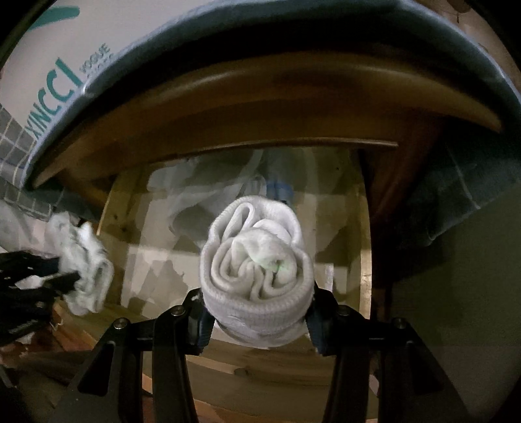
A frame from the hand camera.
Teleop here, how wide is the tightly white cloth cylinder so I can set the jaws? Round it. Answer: Looks like 2 in.
